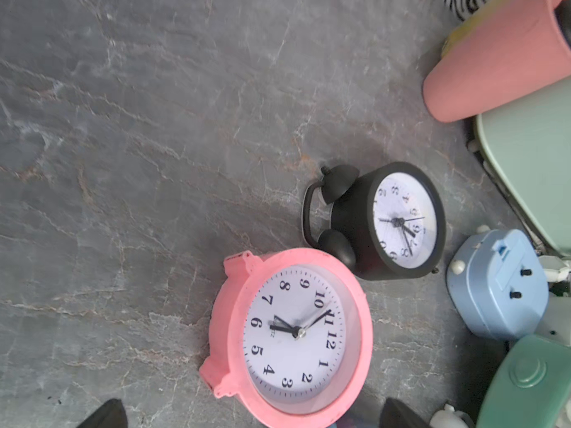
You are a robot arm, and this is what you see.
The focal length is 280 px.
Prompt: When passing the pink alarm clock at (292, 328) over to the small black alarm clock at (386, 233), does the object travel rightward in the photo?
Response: yes

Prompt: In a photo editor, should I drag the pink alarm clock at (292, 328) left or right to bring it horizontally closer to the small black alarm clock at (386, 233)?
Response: right

